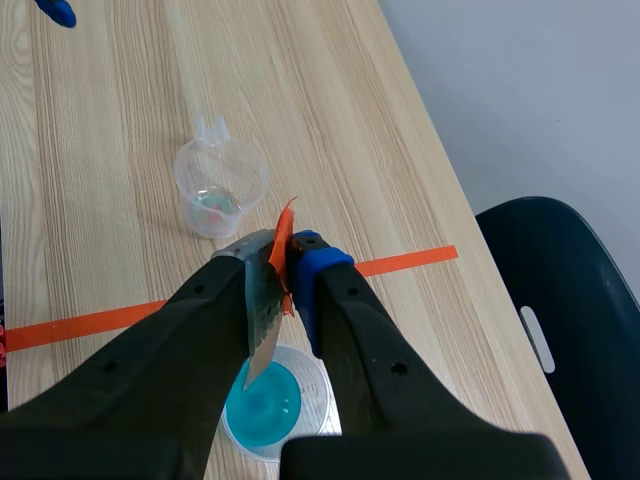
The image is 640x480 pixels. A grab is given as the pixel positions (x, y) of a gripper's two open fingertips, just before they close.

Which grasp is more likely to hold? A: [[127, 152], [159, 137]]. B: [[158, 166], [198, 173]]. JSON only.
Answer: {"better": "B", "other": "misses"}

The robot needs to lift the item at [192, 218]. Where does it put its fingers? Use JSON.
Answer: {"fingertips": [[161, 194], [193, 179]]}

